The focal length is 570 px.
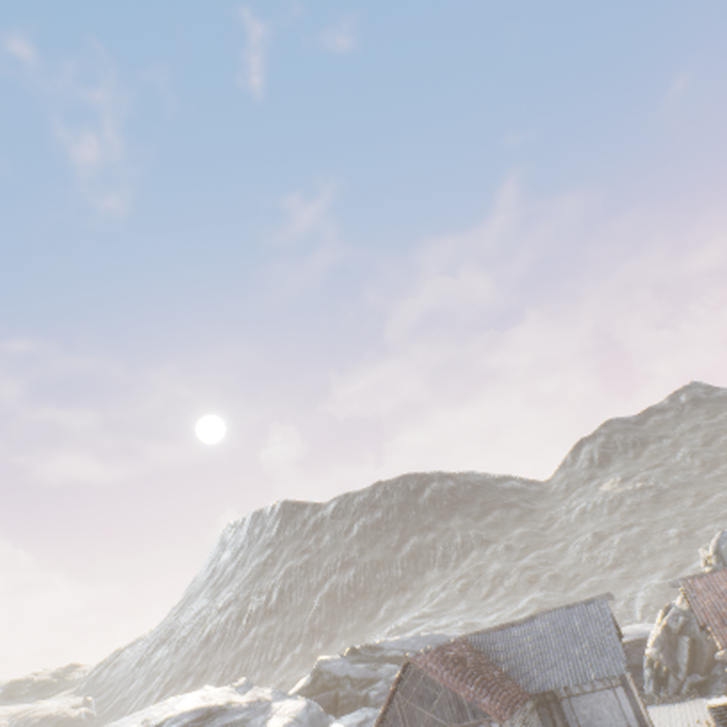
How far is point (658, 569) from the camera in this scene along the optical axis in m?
74.2

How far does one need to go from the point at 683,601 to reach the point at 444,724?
779 inches

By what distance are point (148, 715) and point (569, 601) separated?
55.7 metres

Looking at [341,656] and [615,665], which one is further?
[341,656]

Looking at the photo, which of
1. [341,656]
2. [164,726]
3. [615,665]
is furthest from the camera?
[341,656]

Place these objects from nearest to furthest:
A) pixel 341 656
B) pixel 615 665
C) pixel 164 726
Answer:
pixel 615 665 → pixel 164 726 → pixel 341 656

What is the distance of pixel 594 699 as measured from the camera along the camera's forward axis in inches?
977

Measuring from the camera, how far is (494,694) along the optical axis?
23.0 metres

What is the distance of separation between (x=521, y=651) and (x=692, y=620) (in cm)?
1228

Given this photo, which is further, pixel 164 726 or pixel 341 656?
pixel 341 656

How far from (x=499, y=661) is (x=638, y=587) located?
53011mm

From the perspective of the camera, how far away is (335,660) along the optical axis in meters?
42.0

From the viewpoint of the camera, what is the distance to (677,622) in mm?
32877

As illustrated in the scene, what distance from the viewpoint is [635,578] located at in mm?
74397

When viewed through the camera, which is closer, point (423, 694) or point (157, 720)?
point (423, 694)

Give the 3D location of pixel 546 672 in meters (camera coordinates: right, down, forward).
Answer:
(8.28, 14.37, 25.63)

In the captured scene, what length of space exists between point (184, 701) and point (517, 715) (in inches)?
945

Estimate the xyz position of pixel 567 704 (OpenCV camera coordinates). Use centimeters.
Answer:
(911, 1558, 2515)

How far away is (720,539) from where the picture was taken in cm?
3362

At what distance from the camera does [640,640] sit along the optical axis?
119 feet

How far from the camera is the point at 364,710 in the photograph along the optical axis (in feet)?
115

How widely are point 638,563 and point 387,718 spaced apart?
222ft

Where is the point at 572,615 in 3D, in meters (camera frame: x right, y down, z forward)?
(10.00, 12.40, 27.32)
